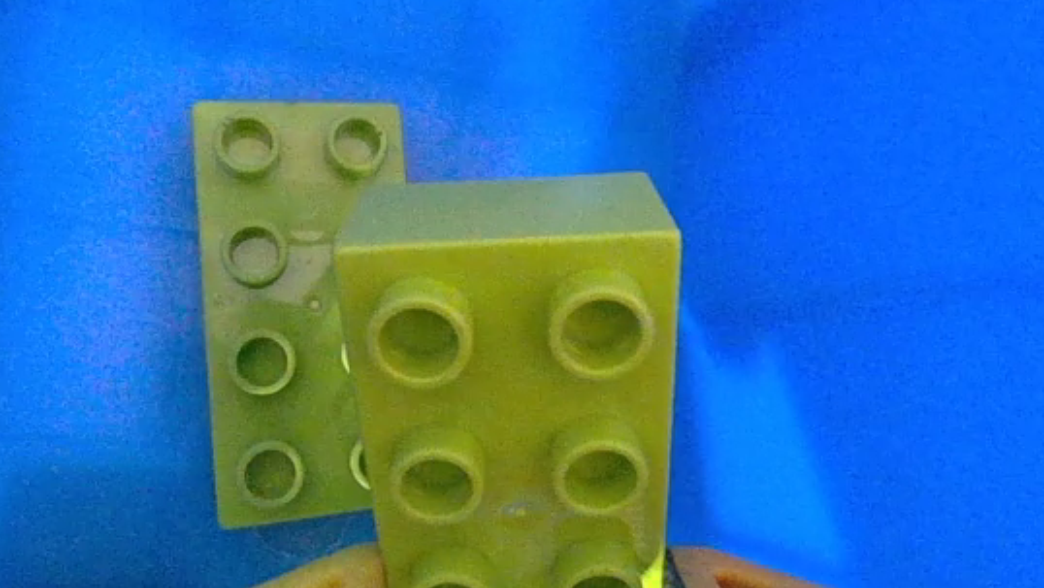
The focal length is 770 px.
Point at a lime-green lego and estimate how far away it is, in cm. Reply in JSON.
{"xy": [284, 169], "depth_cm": 11.4}
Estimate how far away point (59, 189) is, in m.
0.11
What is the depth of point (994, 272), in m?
0.08
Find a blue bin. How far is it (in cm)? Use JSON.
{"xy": [874, 88], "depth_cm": 10.2}
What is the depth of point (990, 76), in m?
0.09
